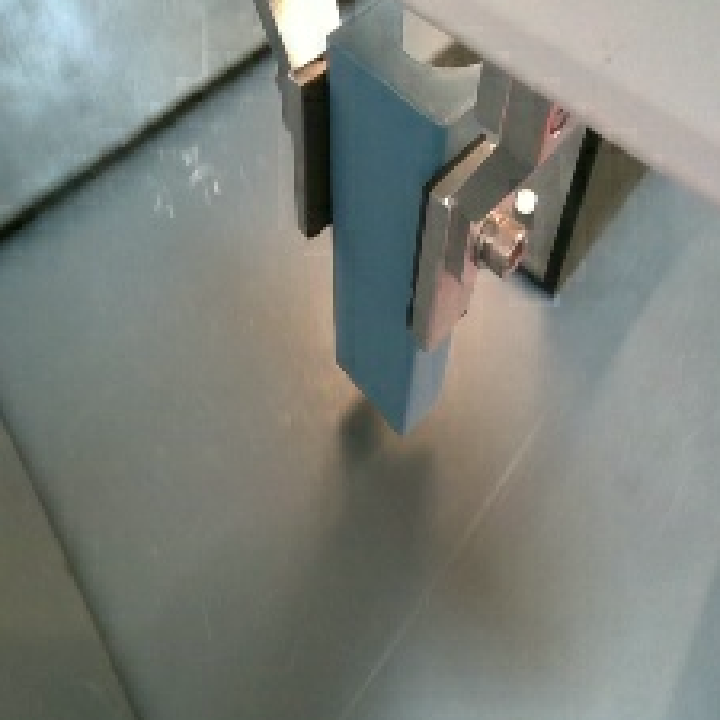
pixel 577,440 depth estimate: 20cm
pixel 385,340 z-depth: 16cm
farther target (pixel 59,676, pixel 100,30): Pixel 100,30
pixel 219,120 camera range: 31cm
pixel 97,200 depth from viewpoint: 28cm
pixel 680,712 depth estimate: 16cm
direct distance pixel 59,676–pixel 219,120: 25cm
